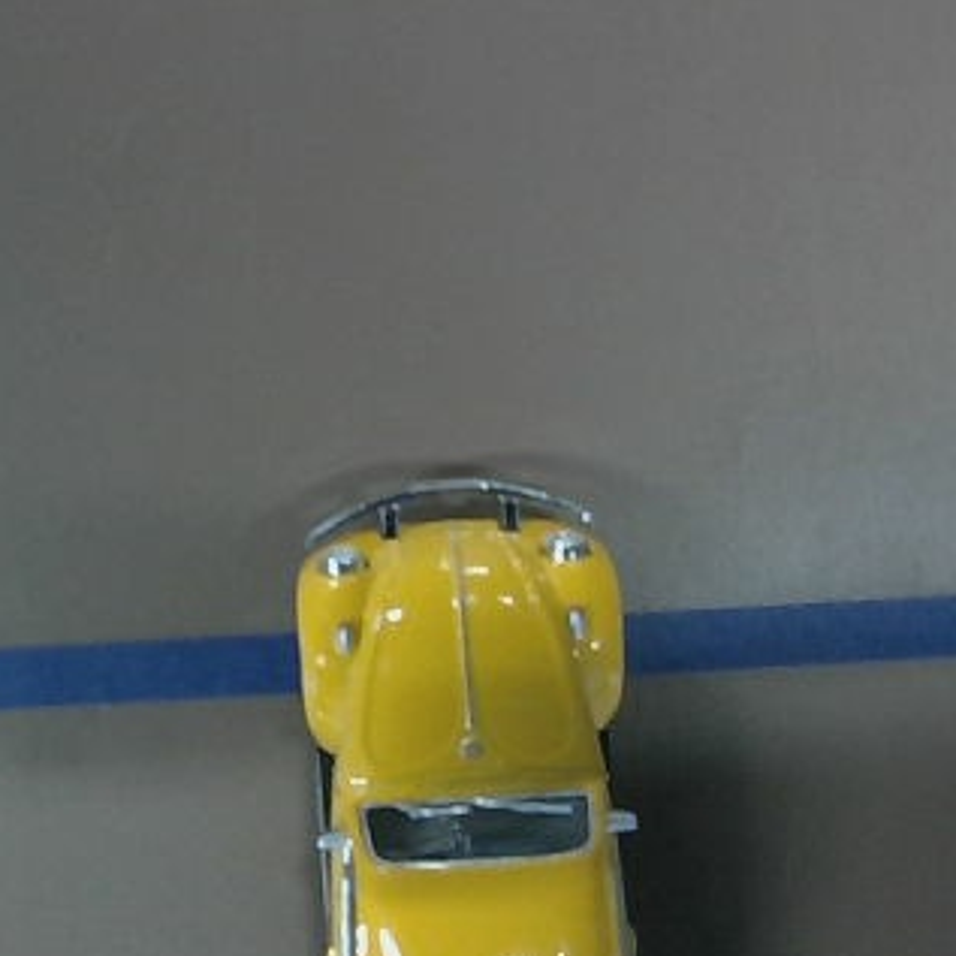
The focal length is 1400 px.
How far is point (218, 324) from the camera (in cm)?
21.9
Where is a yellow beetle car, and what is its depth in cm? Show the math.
Pixel: (474, 936)
Endpoints: (325, 882), (620, 866)
Span in the image = sqrt((620 - 325)**2 + (882 - 866)**2) = 295 px
Actual span ~ 4.2 cm
Distance = focal length * actual span / span in the image = 1400 * 4.2 / 295 = 19.9 cm
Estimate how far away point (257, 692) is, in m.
0.224
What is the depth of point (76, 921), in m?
0.227
